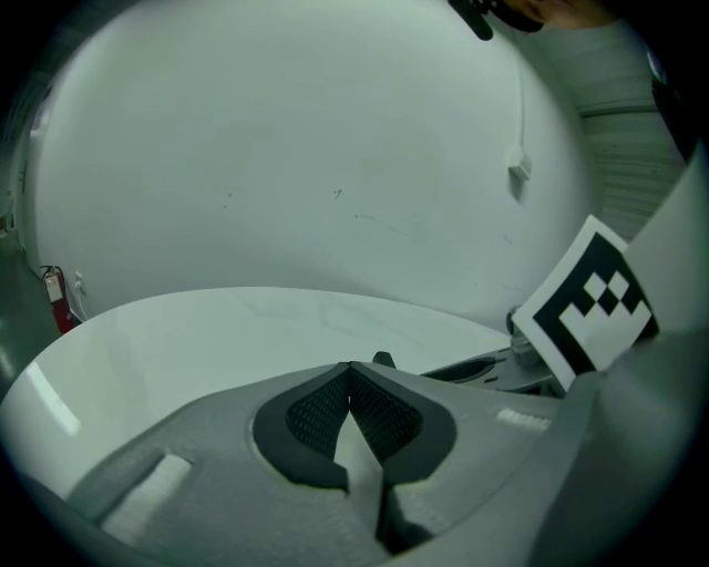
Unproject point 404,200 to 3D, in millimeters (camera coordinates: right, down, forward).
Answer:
(127, -197, 375)

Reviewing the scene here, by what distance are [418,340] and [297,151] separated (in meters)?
0.465

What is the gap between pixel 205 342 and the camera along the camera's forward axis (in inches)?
5.33

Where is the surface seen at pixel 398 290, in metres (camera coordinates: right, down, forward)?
(0.127, 0.026, 0.455)

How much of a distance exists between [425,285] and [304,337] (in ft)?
1.257

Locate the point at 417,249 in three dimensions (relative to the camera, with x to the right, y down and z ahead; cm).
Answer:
(17.1, -8.5, 42.3)

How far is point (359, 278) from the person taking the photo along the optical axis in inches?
16.69

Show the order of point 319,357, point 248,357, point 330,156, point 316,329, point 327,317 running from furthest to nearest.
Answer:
point 330,156 → point 327,317 → point 316,329 → point 319,357 → point 248,357

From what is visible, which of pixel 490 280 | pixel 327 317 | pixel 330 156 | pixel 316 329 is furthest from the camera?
pixel 490 280

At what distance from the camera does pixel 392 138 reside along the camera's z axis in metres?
0.318

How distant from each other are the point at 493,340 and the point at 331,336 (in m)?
0.511

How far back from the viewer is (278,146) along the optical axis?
291mm

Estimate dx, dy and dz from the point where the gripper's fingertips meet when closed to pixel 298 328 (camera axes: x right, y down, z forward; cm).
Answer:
(-8.2, 1.1, 10.9)

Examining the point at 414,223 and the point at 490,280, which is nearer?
the point at 414,223

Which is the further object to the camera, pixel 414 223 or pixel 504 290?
pixel 504 290

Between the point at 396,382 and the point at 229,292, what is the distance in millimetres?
267

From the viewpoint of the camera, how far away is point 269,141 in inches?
11.10

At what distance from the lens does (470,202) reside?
398 mm

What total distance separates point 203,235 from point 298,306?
12.58 inches

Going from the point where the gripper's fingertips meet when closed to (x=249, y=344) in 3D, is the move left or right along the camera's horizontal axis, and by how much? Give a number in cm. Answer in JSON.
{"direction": "left", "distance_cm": 12.1}

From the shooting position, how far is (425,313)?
17.25 inches

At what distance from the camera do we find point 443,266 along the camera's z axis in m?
0.453

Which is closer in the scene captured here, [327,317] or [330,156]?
[327,317]

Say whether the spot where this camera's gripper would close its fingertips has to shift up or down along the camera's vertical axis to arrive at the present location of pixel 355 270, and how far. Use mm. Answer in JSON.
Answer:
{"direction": "up", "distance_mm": 80}

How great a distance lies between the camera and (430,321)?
0.397 metres

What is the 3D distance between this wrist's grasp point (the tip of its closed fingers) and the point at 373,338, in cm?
15.4

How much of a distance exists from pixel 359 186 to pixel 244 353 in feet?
1.236
